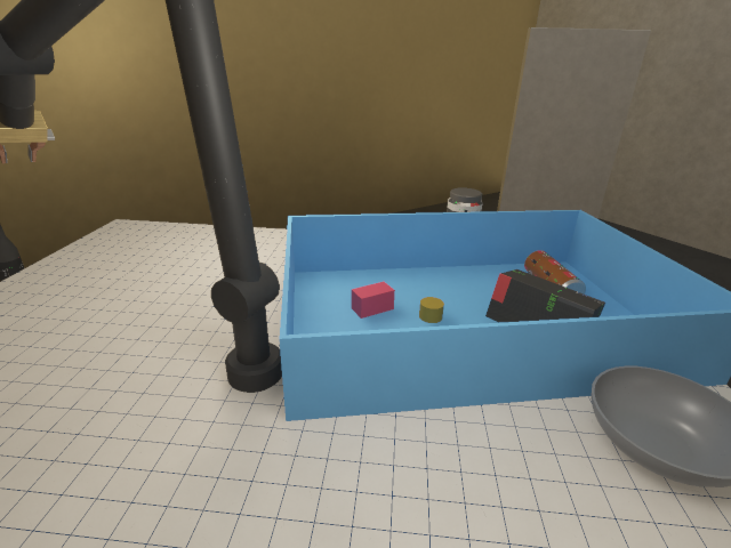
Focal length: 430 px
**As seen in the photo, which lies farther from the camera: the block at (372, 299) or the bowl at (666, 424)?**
The block

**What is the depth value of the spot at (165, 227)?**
1069 mm

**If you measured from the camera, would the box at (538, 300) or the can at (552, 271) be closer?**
The box

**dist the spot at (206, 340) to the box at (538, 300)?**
490 mm

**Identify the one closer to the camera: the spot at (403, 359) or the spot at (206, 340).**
The spot at (403, 359)

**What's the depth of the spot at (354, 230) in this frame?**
836 mm

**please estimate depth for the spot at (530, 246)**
906 mm

